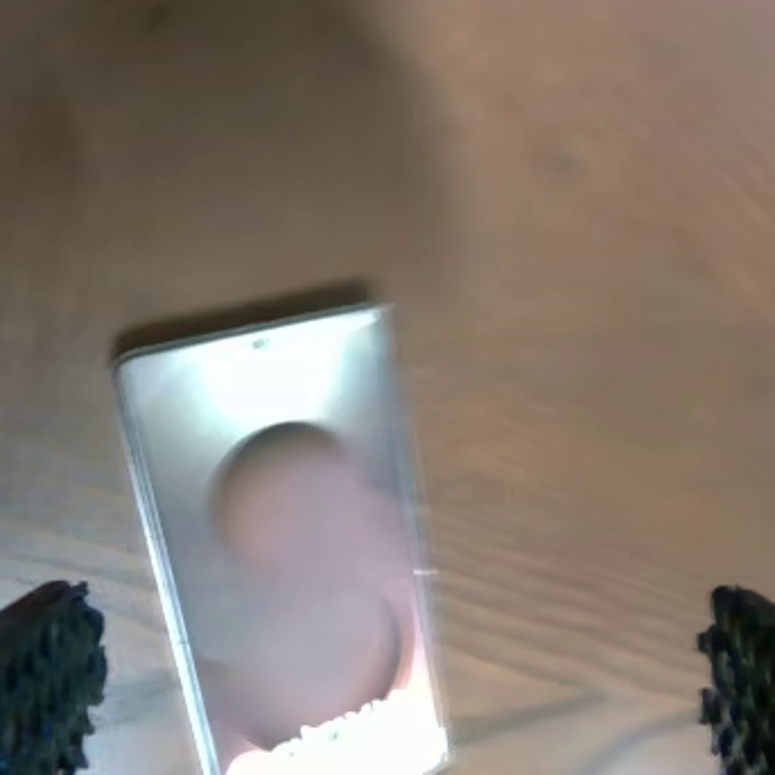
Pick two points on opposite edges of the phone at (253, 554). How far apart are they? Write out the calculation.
Actual span ~ 8.5 cm
Edges: (157, 573), (419, 523)
Span in the image = sqrt((419 - 157)**2 + (573 - 523)**2) = 267 px
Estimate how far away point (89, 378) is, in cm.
18.9
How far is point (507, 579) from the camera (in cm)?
27.0
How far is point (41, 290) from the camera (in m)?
0.181
